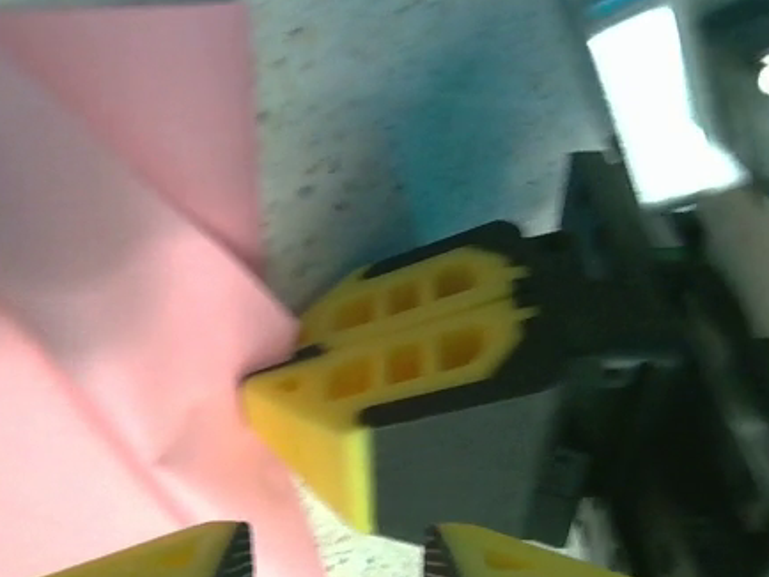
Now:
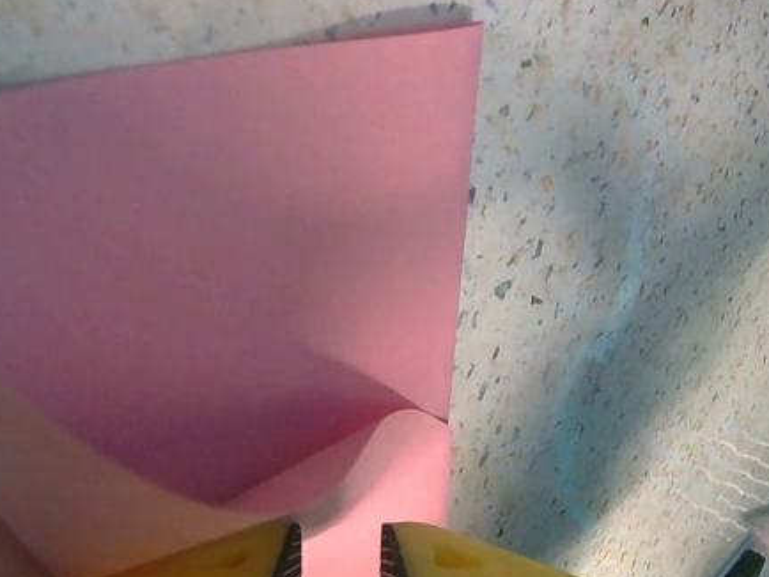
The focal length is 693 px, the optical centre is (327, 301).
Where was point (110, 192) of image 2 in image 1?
[0, 77]
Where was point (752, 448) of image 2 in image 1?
hidden
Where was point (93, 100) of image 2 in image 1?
out of view
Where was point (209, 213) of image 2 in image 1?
[63, 98]
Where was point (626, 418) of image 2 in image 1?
hidden
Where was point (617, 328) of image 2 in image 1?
hidden
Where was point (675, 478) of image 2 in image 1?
hidden
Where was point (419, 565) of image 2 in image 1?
on the gripper
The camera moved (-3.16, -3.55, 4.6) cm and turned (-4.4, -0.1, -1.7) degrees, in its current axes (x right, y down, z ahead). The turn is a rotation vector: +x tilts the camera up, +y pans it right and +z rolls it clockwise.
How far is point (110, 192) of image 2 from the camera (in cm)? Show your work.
Same point in image 1: (0, 77)
Lens distortion: small
Corrected for the turn = (0, 77) rotated by (4.4, 0.1, 1.7) degrees = (0, 7)
Parallax in y = 7 - 192 = -185 px
Pixels from centre = 7 - 301 = -294 px
Depth = (focal length * move down - pixels from centre * move ahead) / parallax = (693 * (-3.55) - (-294) * 4.6) / (-185) = (-2460.15 - (-1352.4)) / (-185) = -1107.75 / (-185) = 6.0 cm
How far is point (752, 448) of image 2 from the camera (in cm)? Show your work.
Same point in image 1: hidden, so can't triangulate
Depth ≈ 31.2 cm
